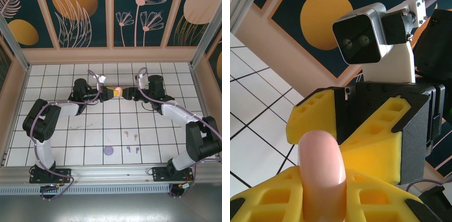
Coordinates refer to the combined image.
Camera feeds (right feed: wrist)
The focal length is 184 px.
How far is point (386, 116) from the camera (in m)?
0.117
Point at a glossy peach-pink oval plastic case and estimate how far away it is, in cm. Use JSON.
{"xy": [322, 162], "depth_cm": 7.6}
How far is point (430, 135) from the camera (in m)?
0.142
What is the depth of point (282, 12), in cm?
61.0
